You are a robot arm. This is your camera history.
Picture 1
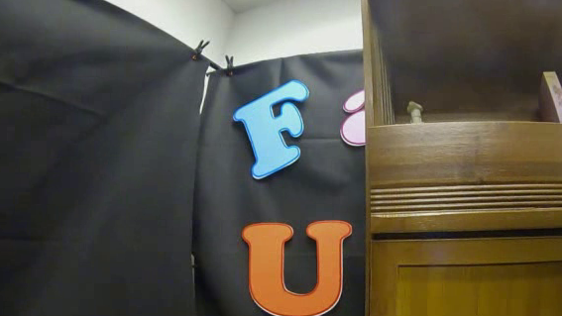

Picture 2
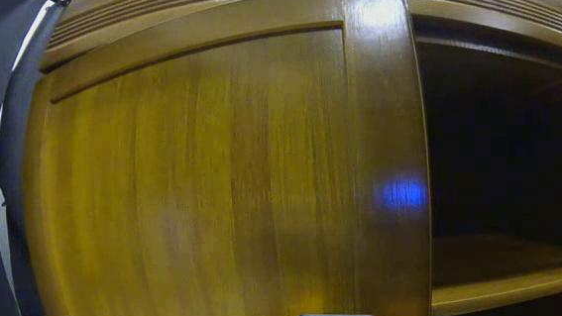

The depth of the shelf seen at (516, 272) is 19.5 cm.
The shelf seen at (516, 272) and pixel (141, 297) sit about 28.9 cm from each other.
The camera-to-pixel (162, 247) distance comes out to 16.1 cm.
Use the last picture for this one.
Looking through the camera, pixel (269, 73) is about 15.7 cm away.
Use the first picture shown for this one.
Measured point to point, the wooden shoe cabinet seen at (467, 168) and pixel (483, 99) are 55.3 cm apart.
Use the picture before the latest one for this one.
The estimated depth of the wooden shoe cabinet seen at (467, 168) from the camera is 31.0 cm.
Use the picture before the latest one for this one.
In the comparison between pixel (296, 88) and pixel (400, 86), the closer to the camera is pixel (400, 86).
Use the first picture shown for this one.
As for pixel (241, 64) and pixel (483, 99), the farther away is pixel (241, 64).
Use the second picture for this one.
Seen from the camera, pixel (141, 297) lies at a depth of 16.3 cm.
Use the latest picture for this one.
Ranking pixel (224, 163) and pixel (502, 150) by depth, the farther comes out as pixel (502, 150).
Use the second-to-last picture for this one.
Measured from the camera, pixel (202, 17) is 163.6 cm away.
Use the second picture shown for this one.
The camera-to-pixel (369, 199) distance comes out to 13.6 cm.
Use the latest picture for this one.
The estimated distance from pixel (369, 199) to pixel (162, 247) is 11.4 cm.
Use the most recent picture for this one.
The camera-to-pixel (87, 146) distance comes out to 18.3 cm.
